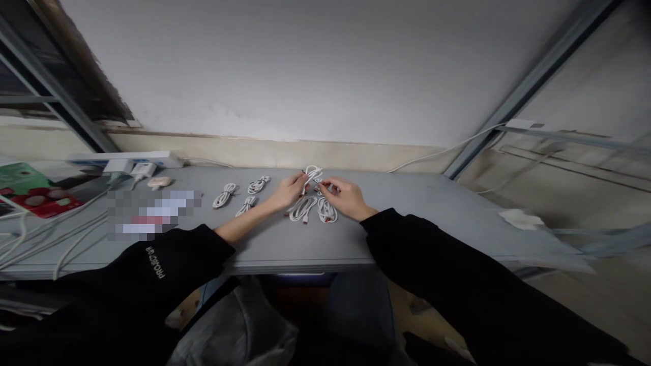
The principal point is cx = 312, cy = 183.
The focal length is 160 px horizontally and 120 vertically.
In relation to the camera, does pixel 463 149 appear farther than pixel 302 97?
Yes

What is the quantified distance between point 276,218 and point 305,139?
1.086 feet

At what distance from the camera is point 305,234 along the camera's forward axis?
0.990ft

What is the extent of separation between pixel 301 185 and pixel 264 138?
0.976 ft

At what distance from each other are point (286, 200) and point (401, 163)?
19.59 inches

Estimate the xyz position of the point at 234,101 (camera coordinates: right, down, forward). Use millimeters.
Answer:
(-210, -290, 429)

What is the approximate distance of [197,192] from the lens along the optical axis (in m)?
0.380

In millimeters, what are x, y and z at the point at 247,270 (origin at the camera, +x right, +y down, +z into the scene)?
(-101, 178, 248)

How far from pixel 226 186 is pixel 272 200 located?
21.0 cm

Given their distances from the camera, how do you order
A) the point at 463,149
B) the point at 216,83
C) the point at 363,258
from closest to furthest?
the point at 363,258 < the point at 216,83 < the point at 463,149

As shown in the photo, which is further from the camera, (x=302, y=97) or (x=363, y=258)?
(x=302, y=97)

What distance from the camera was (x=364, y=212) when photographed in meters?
0.295

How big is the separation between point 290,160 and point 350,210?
33.4 centimetres

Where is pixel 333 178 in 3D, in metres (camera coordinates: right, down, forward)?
(0.041, -0.014, 0.317)

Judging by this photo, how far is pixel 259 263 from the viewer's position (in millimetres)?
251

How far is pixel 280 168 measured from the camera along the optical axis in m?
0.571

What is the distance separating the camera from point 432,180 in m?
0.582

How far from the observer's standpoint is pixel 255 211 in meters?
0.254

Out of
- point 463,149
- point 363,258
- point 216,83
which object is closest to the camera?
point 363,258

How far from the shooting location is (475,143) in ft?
1.672

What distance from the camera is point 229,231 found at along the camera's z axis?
231mm

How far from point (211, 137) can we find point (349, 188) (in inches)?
18.40
